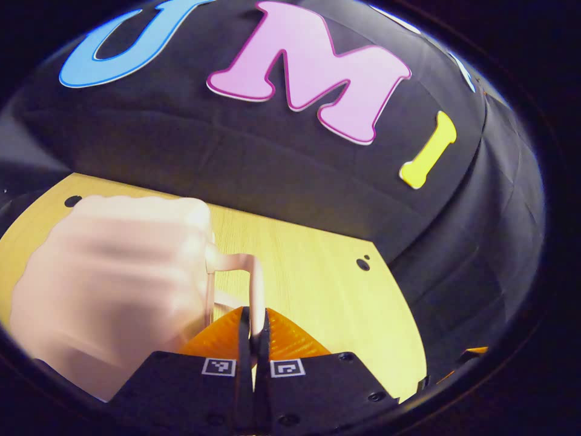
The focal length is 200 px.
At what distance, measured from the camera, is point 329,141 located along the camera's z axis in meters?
0.38

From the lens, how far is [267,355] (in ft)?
0.22

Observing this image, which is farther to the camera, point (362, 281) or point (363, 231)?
point (363, 231)

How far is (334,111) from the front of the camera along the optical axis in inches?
12.68

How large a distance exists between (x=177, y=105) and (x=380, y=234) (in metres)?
0.75

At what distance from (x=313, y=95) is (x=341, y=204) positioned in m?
0.33

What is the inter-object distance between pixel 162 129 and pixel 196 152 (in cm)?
9.2

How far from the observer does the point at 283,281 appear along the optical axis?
1.346 feet

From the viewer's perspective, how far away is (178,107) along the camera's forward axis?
0.24 m

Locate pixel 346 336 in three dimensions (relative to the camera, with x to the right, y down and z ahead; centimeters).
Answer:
(14.2, 29.8, 35.1)

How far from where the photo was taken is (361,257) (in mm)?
606

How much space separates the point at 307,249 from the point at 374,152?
13.29 inches

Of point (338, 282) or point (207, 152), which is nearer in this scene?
point (207, 152)

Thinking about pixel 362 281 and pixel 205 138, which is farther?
pixel 362 281

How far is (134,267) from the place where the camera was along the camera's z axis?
0.11 m

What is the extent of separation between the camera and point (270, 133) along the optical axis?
13.38 inches

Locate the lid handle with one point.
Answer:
(256, 289)

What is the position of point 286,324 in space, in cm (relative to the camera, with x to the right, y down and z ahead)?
(0.0, 7.3, 10.1)
